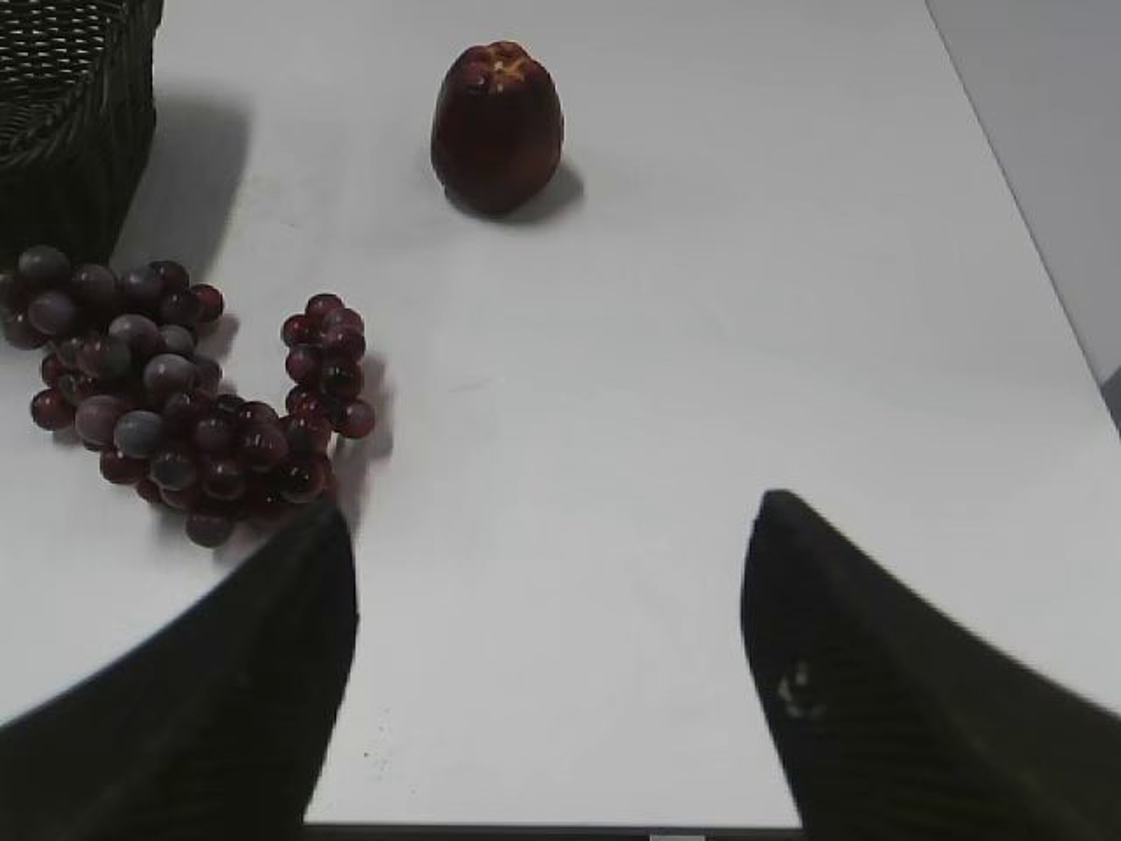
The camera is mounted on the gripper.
Operator: width check, the dark red fruit at [498, 127] vs 10 cm: is it wider
Yes or no?
Robot: No.
Operator: Based on this photo, what's the distance between the dark red fruit at [498, 127] and the grapes at [174, 395], in centimetres? Number only.
Robot: 22.1
Operator: What's the range from the camera to the dark red fruit at [498, 127], in centimetres? Number only.
Robot: 47.0
Operator: How far back from the lens is the grapes at [174, 395], in centimetres? Number only.
Robot: 36.5
